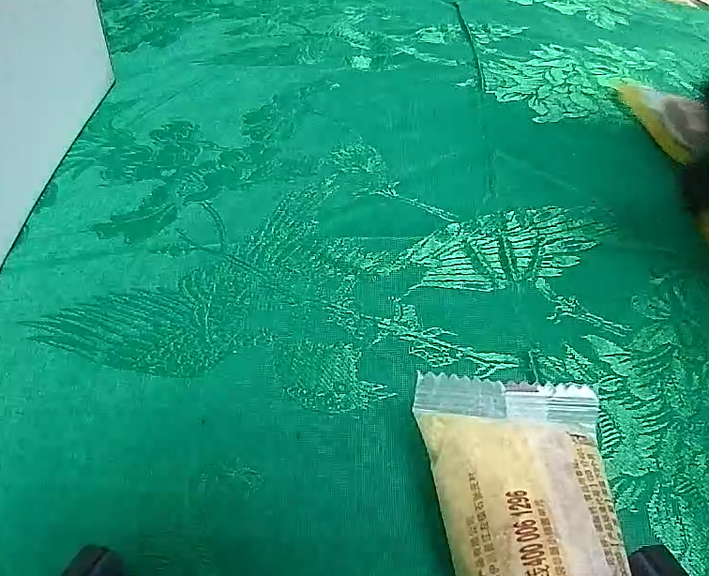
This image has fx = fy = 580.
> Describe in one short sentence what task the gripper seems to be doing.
The gripper seems to be reaching to pick up a small wrapped packet.
> how far the point at (393,281) from the green bedspread near (222,304)
Use metres. Leave out the unit.
0.047
> Along the viewing direction, how far away is the point at (393,281) in metres? Leave out the unit.
0.161
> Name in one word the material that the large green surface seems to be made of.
Fabric
> The point at (424,450) closer than the point at (558,87)?
Yes
> Work out whether the green bedspread near (222,304) or the point at (88,520) is the more distant one.
green bedspread near (222,304)
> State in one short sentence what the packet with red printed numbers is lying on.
The packet is lying on a shiny green cloth with a woven pattern.
